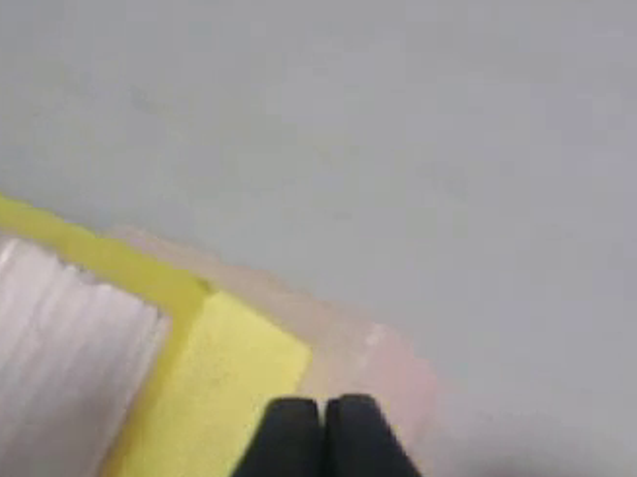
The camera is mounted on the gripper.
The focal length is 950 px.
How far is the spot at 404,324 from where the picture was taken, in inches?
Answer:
11.8 inches
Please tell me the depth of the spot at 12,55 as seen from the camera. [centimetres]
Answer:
38.6 centimetres
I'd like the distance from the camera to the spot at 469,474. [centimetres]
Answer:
28.1 centimetres
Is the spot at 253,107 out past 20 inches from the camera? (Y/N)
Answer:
N
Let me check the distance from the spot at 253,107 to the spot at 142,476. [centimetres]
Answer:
19.2 centimetres
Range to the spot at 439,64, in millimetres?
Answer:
322 millimetres
